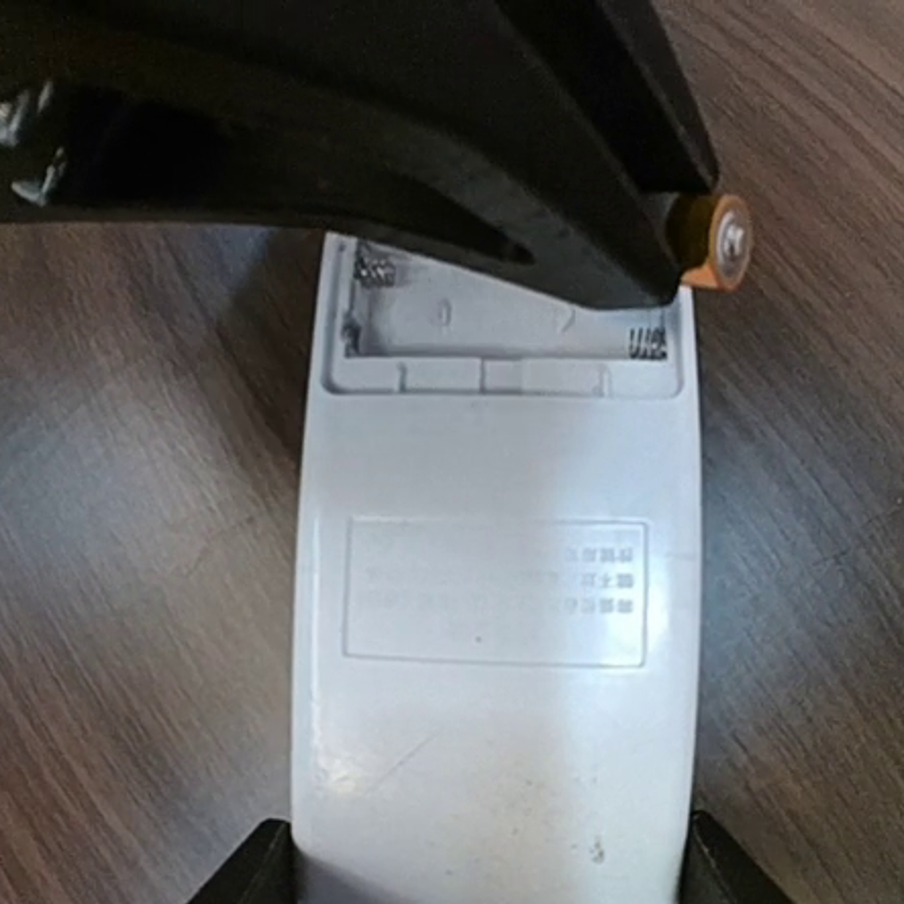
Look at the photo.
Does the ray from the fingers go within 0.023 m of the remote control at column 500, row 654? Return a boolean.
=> false
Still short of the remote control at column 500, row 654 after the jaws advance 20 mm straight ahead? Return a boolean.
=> false
